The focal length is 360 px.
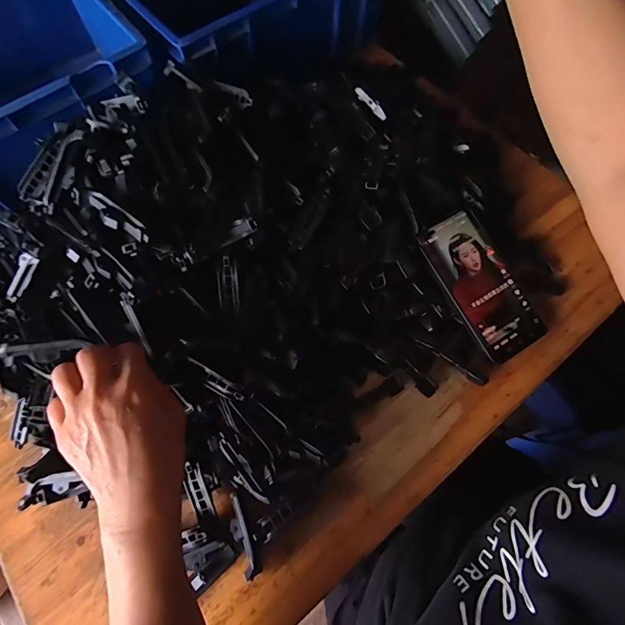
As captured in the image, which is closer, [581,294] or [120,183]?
[120,183]

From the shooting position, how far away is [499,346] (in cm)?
38.4

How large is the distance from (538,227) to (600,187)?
0.221m

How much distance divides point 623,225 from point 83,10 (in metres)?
0.733

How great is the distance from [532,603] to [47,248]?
1.425ft

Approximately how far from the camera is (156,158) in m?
0.319

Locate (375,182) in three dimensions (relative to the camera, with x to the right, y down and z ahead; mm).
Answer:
(65, -134, 374)

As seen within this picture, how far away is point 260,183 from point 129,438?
241mm

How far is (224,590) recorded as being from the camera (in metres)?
0.317

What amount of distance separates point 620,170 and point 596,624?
10.73 inches

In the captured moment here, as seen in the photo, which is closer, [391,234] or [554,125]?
[554,125]

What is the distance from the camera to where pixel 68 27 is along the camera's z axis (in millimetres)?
544

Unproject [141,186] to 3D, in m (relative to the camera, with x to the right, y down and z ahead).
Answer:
(-0.146, -0.108, 0.310)

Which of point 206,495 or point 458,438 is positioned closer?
point 206,495

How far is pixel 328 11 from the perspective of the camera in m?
0.493

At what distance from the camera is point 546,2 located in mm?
245

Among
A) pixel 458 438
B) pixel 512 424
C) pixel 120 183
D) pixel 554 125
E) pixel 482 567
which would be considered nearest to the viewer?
pixel 482 567

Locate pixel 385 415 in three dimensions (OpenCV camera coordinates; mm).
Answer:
(75, 106, 373)

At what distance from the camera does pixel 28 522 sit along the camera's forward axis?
1.119 ft

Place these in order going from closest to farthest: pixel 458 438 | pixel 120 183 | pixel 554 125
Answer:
pixel 554 125, pixel 120 183, pixel 458 438

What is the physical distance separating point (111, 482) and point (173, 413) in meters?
0.055

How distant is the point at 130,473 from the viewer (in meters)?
0.226

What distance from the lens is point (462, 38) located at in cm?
64.9
